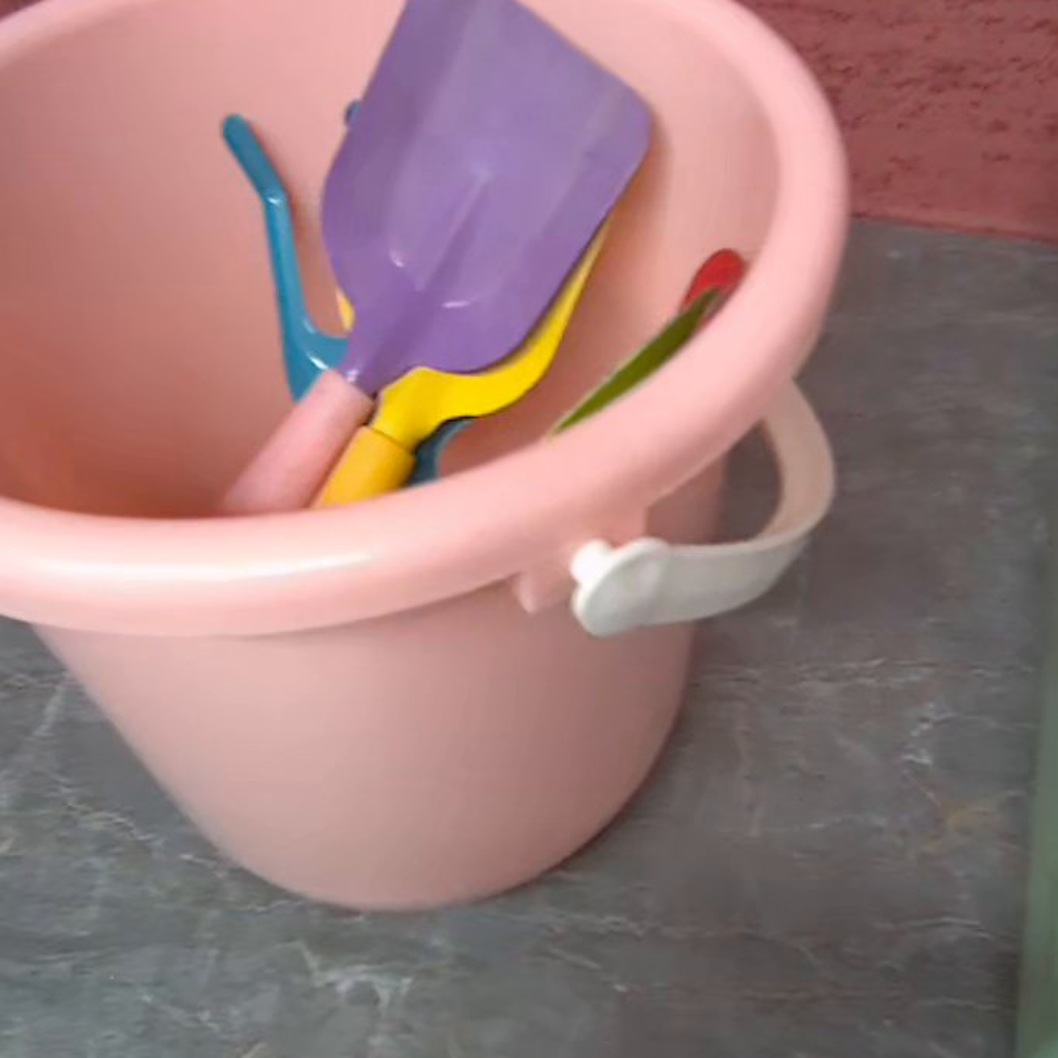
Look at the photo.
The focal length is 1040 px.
the purple blade @ (502, 138) width across: 70 millimetres.
